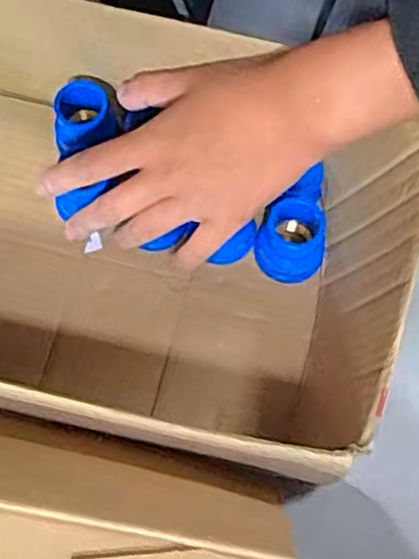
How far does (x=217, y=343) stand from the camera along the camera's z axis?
41.2 cm

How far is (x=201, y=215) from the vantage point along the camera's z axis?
1.243ft

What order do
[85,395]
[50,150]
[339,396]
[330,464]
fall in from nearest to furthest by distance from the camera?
[330,464] < [339,396] < [85,395] < [50,150]

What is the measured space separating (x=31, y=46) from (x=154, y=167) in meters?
0.12

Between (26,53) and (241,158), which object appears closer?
(241,158)

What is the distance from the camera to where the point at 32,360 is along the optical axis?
0.40 m

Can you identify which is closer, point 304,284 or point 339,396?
point 339,396

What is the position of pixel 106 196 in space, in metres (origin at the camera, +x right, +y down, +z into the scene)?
(-0.057, -0.045, 0.387)

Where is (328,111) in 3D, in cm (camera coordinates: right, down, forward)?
(5.5, -7.8, 32.9)

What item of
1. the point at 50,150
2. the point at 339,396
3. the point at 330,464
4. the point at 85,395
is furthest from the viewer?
the point at 50,150

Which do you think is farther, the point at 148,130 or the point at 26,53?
the point at 26,53

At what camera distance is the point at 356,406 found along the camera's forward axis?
0.32 metres

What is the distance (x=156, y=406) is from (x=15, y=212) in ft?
0.51

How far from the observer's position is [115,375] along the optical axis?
1.324 feet

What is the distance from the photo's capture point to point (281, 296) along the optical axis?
42.4 centimetres

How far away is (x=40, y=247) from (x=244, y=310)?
13.3 cm

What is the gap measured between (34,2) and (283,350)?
0.780ft

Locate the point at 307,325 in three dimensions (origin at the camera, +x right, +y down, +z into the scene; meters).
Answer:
(0.058, 0.028, 0.413)

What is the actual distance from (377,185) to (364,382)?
0.396 feet

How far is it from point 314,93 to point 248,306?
14.1 cm

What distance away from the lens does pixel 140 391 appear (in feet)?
1.31

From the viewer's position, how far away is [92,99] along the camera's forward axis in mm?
416

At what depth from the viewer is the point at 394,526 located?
37.9 cm
